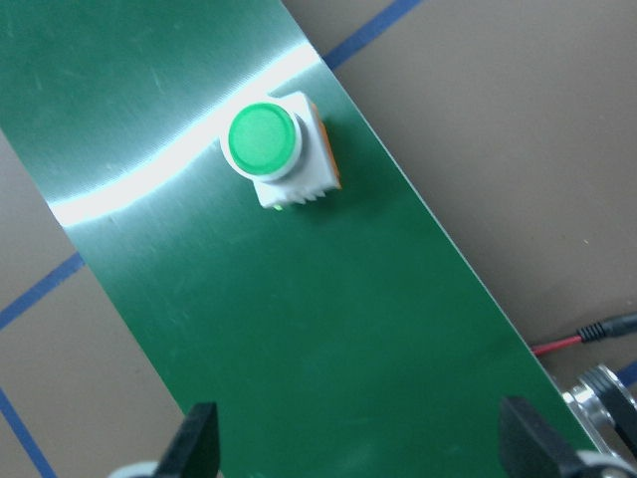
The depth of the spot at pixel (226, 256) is 8.9 inches.
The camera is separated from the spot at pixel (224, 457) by 8.8 inches.
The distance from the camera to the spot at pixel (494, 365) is 8.2 inches.
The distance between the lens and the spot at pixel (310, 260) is 8.7 inches.
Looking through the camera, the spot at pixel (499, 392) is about 8.2 inches away.
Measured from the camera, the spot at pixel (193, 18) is 8.9 inches away.
